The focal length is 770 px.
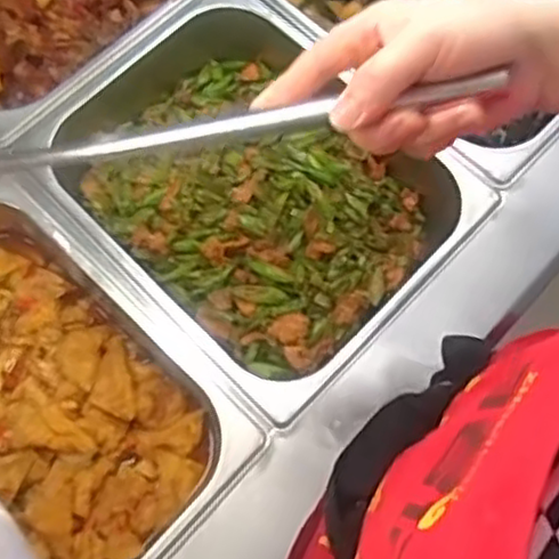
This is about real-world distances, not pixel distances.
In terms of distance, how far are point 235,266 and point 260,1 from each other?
246 mm

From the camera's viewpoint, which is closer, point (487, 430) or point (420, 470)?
point (487, 430)

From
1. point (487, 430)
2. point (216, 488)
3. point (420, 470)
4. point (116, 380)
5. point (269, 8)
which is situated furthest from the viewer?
point (269, 8)

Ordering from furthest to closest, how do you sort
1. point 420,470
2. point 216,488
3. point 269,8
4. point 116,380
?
1. point 269,8
2. point 116,380
3. point 216,488
4. point 420,470

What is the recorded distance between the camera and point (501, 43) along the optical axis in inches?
13.85

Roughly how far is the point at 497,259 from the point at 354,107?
308 mm

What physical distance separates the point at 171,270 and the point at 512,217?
0.921 feet

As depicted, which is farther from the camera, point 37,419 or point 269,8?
point 269,8

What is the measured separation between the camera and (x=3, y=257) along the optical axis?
0.662 metres

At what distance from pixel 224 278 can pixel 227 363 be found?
0.261ft

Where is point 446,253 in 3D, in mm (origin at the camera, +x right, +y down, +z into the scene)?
(131, -21, 618)

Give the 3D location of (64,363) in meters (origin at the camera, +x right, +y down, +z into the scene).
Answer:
(-0.172, 0.066, 0.618)

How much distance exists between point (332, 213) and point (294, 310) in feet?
0.298

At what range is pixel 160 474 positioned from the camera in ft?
2.020

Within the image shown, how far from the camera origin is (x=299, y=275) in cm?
63.7

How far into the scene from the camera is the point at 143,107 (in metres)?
0.727

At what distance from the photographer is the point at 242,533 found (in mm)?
597

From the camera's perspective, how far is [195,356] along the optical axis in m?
0.590

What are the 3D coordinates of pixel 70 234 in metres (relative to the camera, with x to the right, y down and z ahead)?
(-0.168, -0.036, 0.612)

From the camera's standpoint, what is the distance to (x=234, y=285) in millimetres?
634

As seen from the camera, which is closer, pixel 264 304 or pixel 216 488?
pixel 216 488

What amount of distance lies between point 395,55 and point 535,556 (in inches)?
8.36

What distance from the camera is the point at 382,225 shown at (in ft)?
2.266
